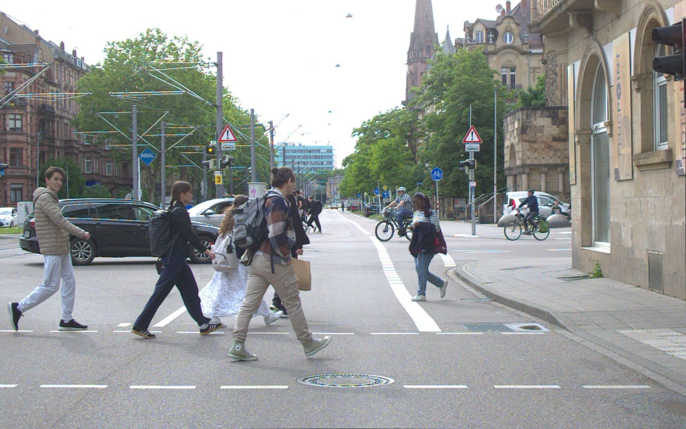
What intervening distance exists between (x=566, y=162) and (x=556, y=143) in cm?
131

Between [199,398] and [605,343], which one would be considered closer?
[199,398]

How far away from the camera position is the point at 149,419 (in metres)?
8.15

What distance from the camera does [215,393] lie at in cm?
927

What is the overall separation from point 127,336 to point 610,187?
11697mm

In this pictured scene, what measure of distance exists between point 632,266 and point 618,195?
3349mm

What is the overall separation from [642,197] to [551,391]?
378 inches

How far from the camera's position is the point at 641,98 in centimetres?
1830

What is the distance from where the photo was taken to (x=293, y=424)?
8.05m

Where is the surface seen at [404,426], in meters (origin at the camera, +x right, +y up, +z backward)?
(0.42, -1.40, -7.99)

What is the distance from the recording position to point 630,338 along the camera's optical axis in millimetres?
13041

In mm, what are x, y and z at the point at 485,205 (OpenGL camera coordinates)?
(9378, 307, -79543)

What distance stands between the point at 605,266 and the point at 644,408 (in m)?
12.6

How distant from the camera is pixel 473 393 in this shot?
9.20m

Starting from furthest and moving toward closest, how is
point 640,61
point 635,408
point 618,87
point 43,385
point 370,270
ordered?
point 370,270, point 618,87, point 640,61, point 43,385, point 635,408

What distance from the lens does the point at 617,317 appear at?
14.5m

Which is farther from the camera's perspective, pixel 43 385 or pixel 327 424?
pixel 43 385

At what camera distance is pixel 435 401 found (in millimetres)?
8866

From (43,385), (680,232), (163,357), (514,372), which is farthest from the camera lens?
(680,232)

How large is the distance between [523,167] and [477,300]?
5964 cm

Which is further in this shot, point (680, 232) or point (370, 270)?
point (370, 270)

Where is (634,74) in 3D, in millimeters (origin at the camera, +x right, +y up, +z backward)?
(4507, 2063, -18815)

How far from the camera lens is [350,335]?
13.4m
